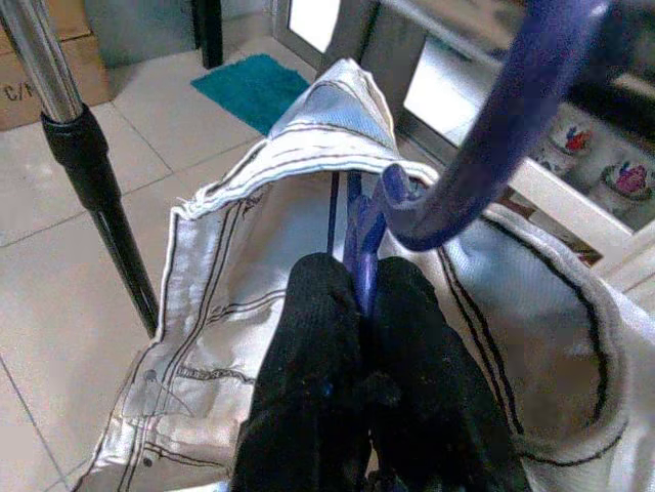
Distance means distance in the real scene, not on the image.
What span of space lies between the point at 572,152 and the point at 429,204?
0.728 metres

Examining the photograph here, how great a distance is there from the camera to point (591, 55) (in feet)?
0.149

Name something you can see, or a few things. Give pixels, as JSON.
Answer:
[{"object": "purple hanger", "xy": [482, 154]}]

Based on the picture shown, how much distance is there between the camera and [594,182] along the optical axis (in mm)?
672

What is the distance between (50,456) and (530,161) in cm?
97.4

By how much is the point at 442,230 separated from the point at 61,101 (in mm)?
252

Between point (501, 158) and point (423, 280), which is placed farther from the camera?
point (423, 280)

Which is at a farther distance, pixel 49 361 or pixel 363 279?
pixel 49 361

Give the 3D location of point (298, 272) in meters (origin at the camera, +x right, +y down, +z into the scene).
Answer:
(-0.006, 0.006, 0.079)

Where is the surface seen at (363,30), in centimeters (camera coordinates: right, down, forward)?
(8.1, -50.4, 98.3)

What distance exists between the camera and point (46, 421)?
0.752 m

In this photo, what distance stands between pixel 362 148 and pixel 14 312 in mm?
999

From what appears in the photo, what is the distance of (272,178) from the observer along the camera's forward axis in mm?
110

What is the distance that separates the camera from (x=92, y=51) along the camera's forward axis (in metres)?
1.067

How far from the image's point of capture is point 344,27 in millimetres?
1015

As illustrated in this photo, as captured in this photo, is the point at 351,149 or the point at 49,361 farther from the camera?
the point at 49,361

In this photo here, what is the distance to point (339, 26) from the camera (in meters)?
1.036

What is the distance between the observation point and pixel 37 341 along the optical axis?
81.9cm
